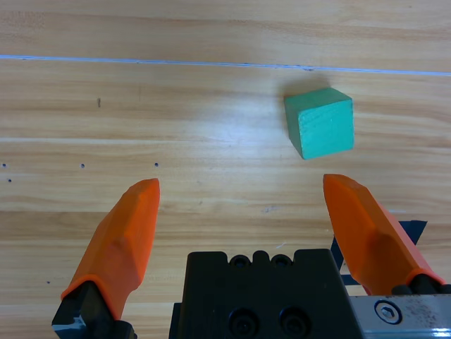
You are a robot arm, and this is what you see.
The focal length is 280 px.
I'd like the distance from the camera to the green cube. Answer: ~202 millimeters
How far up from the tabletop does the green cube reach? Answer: ~41 millimeters
